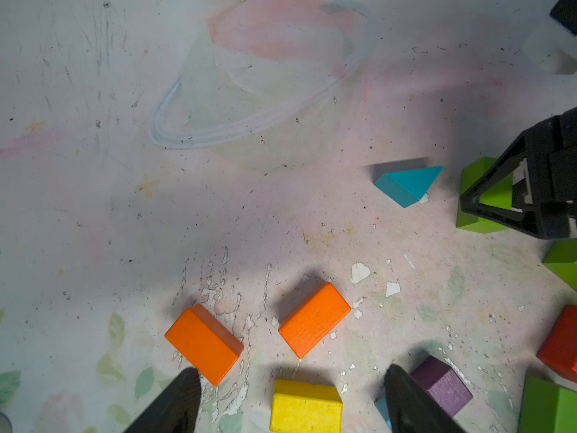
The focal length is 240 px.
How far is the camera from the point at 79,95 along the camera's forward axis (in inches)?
10.62

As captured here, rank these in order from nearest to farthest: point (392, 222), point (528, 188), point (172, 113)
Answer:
point (528, 188) → point (392, 222) → point (172, 113)

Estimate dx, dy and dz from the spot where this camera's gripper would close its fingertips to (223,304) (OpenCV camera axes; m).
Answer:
(-0.064, 0.025, 0.138)

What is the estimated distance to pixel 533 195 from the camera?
0.14 meters

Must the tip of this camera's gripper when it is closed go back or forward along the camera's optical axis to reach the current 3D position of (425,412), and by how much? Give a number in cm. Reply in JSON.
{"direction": "back", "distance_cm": 2.9}

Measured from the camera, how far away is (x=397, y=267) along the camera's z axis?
236mm

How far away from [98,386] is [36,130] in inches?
9.87

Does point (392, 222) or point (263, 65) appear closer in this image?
point (392, 222)

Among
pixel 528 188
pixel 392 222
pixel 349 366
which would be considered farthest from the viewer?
pixel 392 222

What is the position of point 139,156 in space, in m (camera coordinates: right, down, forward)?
(-0.153, -0.057, 0.257)

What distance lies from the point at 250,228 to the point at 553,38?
0.24m

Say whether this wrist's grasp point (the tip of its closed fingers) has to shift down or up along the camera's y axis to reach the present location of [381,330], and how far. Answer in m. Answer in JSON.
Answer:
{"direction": "down", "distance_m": 0.048}

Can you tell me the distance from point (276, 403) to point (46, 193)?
0.29 m

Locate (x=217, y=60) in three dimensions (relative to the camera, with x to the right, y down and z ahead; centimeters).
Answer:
(-7.7, -16.0, 27.5)

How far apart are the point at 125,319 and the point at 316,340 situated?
181 millimetres

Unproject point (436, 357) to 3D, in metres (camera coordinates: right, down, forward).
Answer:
(0.141, 0.125, 0.222)

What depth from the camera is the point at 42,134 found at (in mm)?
262

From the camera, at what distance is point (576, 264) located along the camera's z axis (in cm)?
20.7

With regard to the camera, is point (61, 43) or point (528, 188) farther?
point (61, 43)

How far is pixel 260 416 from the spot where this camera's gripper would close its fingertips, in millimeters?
171

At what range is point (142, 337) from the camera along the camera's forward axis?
0.23 m

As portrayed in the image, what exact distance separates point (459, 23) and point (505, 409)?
0.38 meters

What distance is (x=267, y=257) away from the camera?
9.37 inches

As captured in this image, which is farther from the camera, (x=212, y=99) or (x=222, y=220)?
(x=212, y=99)

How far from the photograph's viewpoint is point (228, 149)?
0.844 feet

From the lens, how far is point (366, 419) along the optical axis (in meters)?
0.21

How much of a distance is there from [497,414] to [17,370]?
1.474 ft
